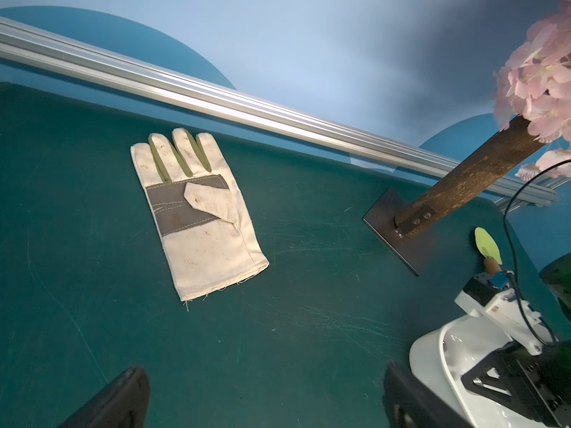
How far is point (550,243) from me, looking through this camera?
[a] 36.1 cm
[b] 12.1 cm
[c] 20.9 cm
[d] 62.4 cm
d
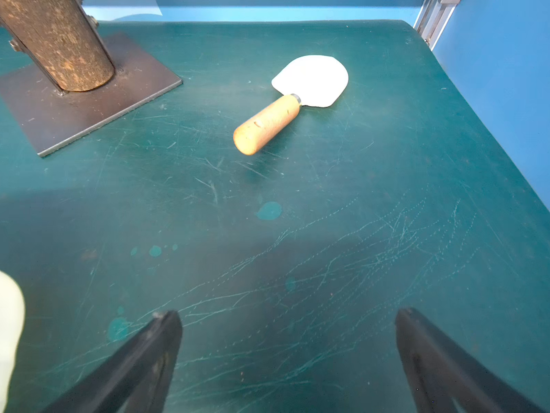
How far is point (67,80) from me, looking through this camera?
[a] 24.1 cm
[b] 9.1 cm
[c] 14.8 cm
a
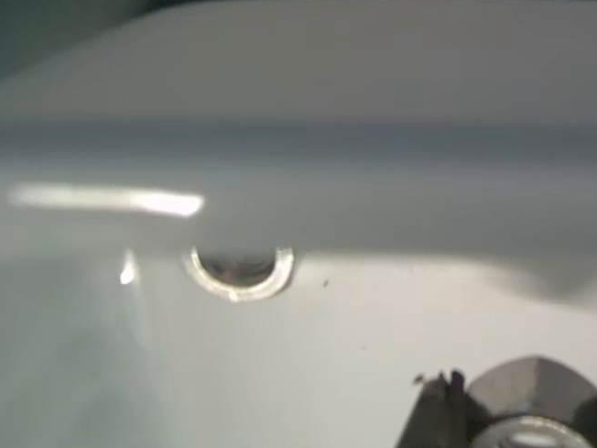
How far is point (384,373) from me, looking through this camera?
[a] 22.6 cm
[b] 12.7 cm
b
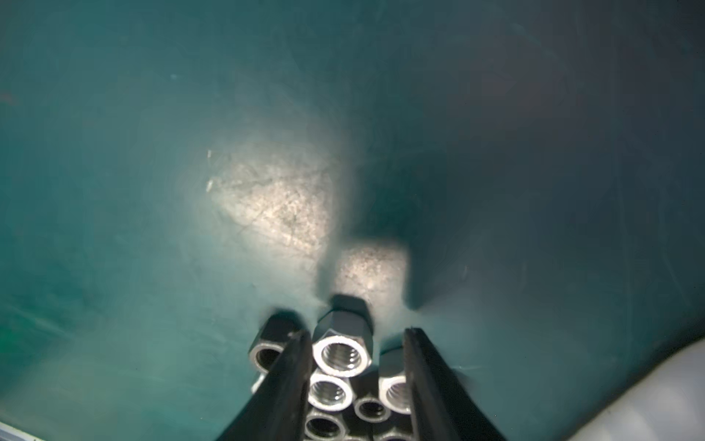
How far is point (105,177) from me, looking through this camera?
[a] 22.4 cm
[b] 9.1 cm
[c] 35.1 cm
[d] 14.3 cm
b
